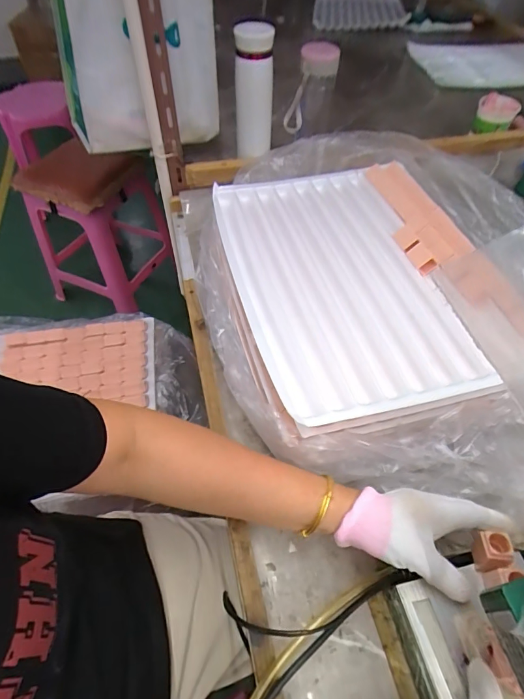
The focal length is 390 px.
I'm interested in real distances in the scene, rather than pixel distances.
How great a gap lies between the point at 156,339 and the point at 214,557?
46.3 cm

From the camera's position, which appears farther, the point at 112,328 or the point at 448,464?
the point at 112,328

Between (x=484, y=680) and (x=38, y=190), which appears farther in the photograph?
(x=38, y=190)

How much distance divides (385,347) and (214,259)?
445 millimetres

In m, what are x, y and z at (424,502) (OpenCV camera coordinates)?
(0.142, 0.134, 0.343)

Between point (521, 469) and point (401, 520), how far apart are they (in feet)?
0.453

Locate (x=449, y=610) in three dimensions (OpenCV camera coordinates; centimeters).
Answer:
(15.9, 22.1, 33.2)

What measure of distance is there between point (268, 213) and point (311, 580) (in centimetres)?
50.1

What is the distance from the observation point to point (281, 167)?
0.622 meters

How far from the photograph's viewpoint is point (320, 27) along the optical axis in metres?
1.386

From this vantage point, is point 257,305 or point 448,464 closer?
point 448,464

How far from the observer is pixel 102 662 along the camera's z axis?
30.5 cm

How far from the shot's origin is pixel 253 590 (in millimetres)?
360

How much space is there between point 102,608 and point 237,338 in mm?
318

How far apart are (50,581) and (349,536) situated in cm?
22.8

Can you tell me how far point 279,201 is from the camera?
60.5 cm

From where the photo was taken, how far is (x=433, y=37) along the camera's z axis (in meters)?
1.370

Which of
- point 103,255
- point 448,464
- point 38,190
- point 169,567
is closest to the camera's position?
point 448,464

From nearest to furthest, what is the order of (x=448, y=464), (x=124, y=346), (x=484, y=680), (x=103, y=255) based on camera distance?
1. (x=484, y=680)
2. (x=448, y=464)
3. (x=124, y=346)
4. (x=103, y=255)

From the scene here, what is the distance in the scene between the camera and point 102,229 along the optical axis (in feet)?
4.040

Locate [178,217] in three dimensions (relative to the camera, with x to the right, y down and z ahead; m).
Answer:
(-0.164, -0.261, 0.776)

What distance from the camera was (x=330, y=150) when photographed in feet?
2.097

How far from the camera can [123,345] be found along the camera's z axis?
0.767 metres
